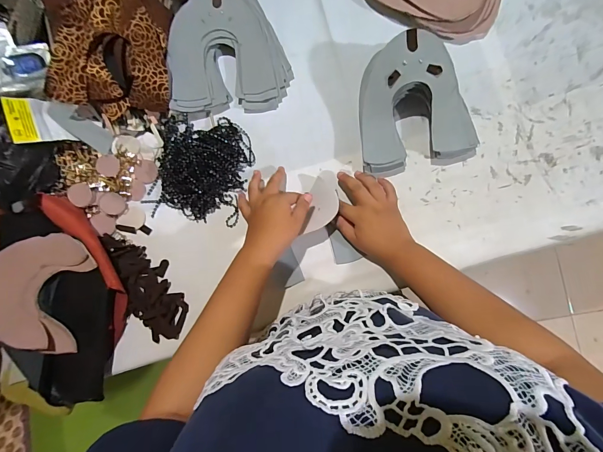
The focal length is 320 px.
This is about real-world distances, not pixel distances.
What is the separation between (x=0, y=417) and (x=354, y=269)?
2.112 ft

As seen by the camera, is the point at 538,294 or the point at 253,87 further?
the point at 538,294

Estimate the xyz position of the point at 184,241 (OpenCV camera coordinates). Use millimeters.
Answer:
(-181, 24, 492)

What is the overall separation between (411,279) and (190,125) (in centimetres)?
40.8

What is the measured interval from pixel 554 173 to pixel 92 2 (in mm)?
710

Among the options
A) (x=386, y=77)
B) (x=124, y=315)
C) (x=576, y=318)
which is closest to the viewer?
(x=386, y=77)

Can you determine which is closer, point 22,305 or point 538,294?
point 22,305

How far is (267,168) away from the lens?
1.616ft

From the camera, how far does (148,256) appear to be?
0.495 meters

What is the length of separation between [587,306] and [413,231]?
1.193 m

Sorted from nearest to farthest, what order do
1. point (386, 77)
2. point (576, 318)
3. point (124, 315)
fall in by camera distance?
1. point (386, 77)
2. point (124, 315)
3. point (576, 318)

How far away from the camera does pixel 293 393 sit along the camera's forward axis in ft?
0.592

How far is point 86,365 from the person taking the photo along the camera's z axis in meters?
0.454

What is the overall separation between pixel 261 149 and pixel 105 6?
0.943 ft

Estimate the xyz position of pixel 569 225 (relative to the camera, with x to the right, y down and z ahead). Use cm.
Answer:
(39.2, -0.1, 45.5)

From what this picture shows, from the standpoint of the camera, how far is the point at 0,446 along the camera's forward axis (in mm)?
525

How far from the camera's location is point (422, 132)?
48.8cm

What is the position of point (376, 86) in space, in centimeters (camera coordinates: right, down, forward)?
(10.4, -19.2, 44.1)

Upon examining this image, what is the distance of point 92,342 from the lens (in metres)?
0.459

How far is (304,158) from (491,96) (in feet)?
0.997

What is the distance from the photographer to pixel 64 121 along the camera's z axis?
482 mm

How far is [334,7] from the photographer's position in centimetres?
52.2

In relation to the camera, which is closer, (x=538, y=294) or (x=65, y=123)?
(x=65, y=123)
